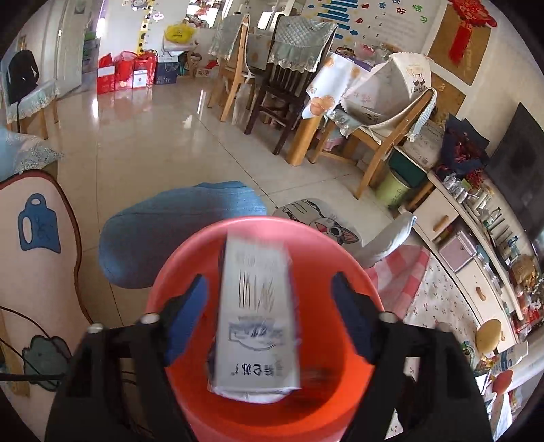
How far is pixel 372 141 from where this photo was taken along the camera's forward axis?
1081 mm

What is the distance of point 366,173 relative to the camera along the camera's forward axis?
1.20 meters

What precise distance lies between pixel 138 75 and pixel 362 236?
277.3cm

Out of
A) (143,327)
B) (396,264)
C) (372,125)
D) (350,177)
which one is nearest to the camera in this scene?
(143,327)

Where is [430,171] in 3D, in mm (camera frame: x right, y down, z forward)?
(1067, -335, 1039)

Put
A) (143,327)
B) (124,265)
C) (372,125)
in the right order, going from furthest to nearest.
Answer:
(372,125) > (124,265) > (143,327)

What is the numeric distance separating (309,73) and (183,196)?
1.02m

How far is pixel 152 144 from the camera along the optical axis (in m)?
1.10

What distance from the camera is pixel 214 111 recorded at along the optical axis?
1634mm

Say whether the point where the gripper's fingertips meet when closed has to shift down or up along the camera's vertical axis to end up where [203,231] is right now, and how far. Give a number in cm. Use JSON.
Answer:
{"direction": "up", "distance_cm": 2.7}

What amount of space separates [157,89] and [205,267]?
2589 millimetres

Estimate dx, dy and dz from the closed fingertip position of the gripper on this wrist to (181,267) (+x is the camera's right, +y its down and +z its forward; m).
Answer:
(-0.070, 0.002, 0.024)

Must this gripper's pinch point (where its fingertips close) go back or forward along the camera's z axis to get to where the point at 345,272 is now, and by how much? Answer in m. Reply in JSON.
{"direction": "forward", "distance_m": 0.075}

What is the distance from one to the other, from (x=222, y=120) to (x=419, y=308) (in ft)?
5.53

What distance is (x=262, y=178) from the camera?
3.770ft

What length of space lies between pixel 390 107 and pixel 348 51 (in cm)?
49.4

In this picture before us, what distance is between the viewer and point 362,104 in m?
1.03

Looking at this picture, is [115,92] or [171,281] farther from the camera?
[115,92]

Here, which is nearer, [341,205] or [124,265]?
[124,265]

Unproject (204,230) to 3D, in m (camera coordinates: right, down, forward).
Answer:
(-0.055, 0.007, 0.173)

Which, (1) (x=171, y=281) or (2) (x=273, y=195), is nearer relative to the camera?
(1) (x=171, y=281)

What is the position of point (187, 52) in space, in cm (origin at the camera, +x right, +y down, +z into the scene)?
(-111.1, -230.8, 197.1)

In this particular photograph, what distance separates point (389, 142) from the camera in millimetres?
1010

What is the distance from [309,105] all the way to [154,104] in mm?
1468

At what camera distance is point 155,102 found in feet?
5.07

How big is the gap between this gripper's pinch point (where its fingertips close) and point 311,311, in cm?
13.9

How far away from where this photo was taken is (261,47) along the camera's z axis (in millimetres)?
1110
